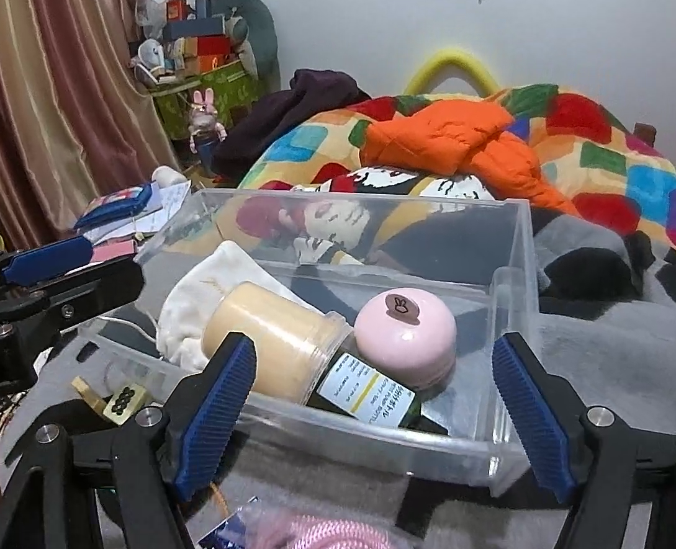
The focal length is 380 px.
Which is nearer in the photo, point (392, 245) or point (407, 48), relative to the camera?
point (392, 245)

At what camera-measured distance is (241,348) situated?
0.108m

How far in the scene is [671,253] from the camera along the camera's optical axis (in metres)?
0.350

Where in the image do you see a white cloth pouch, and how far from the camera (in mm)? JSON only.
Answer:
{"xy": [205, 295], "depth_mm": 254}

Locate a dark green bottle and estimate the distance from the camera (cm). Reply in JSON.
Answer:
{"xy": [372, 391], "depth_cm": 17.8}

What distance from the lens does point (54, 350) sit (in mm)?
289

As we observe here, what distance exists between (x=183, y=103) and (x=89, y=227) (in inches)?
43.00

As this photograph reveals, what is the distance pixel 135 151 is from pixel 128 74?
401mm

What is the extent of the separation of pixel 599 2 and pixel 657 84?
452 mm

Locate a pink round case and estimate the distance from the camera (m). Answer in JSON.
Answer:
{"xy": [406, 335], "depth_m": 0.204}

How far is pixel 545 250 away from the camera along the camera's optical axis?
365 mm

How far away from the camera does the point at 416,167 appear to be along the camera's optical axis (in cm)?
44.3

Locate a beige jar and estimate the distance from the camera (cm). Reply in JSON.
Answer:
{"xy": [279, 345], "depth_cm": 18.2}

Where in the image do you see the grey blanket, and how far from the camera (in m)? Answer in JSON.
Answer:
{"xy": [596, 357], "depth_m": 0.200}

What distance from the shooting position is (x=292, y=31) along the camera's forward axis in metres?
1.614

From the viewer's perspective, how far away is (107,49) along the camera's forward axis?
1383mm

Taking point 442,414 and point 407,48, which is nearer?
point 442,414

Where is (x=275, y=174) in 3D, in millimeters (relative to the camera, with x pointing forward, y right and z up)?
(765, -130, 205)

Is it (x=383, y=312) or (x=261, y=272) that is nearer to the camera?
(x=383, y=312)

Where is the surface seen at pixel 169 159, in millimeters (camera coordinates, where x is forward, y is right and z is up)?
(1818, -896, 585)

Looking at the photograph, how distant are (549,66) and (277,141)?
125.8 centimetres

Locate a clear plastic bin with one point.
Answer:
(515, 264)

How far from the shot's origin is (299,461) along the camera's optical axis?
0.203 metres
